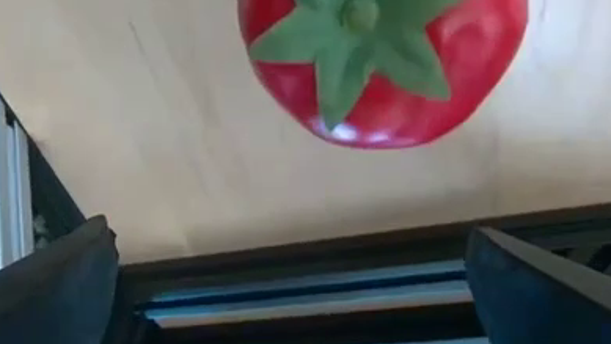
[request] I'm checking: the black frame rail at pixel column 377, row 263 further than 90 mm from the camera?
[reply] yes
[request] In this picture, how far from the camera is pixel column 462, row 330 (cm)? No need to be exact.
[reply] ~23 cm
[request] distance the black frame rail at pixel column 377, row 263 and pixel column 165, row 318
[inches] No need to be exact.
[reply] ~4 in
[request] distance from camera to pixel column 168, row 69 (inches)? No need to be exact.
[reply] ~7 in
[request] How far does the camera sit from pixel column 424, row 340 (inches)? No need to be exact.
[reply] ~9 in
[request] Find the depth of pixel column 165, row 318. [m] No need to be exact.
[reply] ~0.25 m
